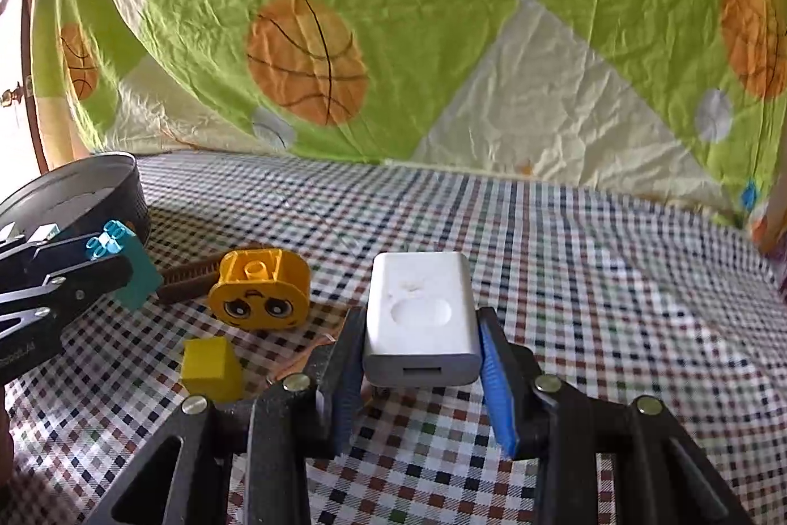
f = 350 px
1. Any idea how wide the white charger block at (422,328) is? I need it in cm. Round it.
The white charger block at (422,328) has a width of 3 centimeters.
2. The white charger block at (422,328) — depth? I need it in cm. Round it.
The camera is separated from the white charger block at (422,328) by 10 centimeters.
